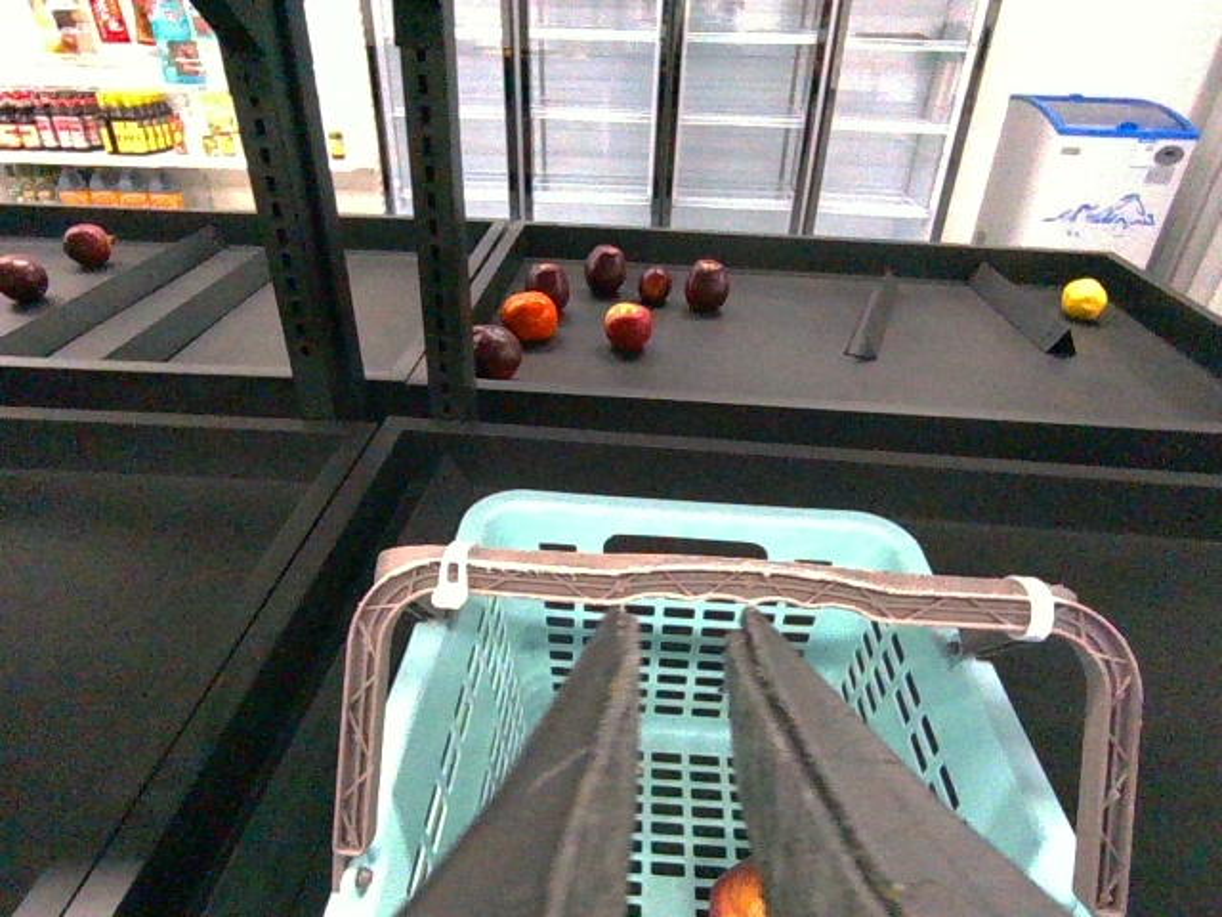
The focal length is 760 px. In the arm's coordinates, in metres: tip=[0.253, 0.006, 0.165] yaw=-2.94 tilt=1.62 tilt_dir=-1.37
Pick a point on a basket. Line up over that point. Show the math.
Basket: pixel (669, 518)
Going straight down, the gripper lands: below the image
Error right in the image ≈ 0.035 m
Error up in the image ≈ 0.333 m
Image right, in the arm's axes = (cos(yaw), sin(yaw)) = (cos(-2.94), sin(-2.94)) = (-0.980, -0.200)
Image up, in the arm's axes = (-sin(yaw), cos(yaw)) = (0.200, -0.980)
Move = error right * image right + error up * image up = 0.035 * (-0.980, -0.200) + 0.333 * (0.200, -0.980) = (0.032, -0.333) m
Target = tip + move = (0.253, 0.006) + (0.032, -0.333) = (0.285, -0.327) m
Length of the move = sqrt(0.032^2 + (-0.333)^2) = 0.335 m
Lined up before the move (within 0.02 m)? 0.335 >= 0.02, so no
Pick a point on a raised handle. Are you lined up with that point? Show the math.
Raised handle: pixel (802, 587)
Going straight down, the gripper lands: below the image
Error right in the image ≈ 0.061 m
Error up in the image ≈ 0.133 m
Image right, in the arm's axes = (cos(yaw), sin(yaw)) = (cos(-2.94), sin(-2.94)) = (-0.980, -0.200)
Image up, in the arm's axes = (-sin(yaw), cos(yaw)) = (0.200, -0.980)
Move = error right * image right + error up * image up = 0.061 * (-0.980, -0.200) + 0.133 * (0.200, -0.980) = (-0.033, -0.143) m
Target = tip + move = (0.253, 0.006) + (-0.033, -0.143) = (0.220, -0.137) m
Length of the move = sqrt((-0.033)^2 + (-0.143)^2) = 0.147 m
Lined up (within 0.02 m)? 0.147 >= 0.02, so no
